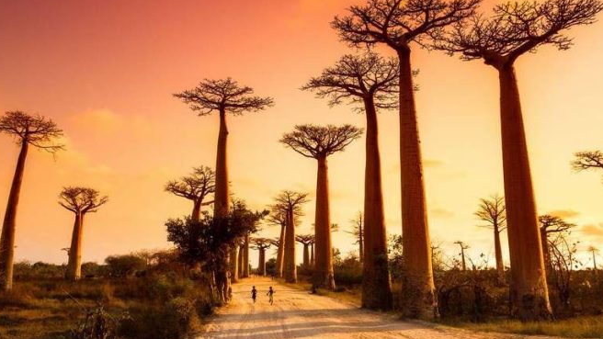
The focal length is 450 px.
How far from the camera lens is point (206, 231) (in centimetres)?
1793

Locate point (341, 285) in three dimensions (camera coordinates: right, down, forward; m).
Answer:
(2.64, 7.72, 30.15)

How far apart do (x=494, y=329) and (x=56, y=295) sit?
58.2ft

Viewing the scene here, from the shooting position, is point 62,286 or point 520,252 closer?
point 520,252

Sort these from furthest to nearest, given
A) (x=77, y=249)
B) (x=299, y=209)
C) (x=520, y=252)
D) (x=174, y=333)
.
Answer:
(x=299, y=209) → (x=77, y=249) → (x=520, y=252) → (x=174, y=333)

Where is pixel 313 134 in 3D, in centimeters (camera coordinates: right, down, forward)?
(76, -220, 2847)

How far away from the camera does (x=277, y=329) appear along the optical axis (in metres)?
10.8

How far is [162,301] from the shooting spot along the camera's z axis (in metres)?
16.4

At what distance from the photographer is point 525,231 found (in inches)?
537

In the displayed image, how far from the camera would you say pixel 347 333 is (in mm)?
10231

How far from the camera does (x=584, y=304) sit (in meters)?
15.3

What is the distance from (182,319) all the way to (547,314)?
9943 millimetres

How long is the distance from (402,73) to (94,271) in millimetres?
37341

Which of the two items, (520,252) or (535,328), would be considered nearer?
(535,328)

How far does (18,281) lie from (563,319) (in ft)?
82.3

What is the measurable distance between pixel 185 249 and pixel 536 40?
14430 millimetres

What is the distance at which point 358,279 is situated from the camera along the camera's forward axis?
103ft

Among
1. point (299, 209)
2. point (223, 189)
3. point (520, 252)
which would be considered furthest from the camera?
point (299, 209)

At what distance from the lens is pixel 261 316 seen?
44.0ft

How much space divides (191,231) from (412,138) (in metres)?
9.15

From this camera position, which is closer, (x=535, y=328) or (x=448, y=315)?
(x=535, y=328)

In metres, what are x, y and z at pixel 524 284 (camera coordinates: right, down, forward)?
(6.36, 3.29, 13.15)

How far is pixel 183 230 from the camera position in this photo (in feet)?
58.6
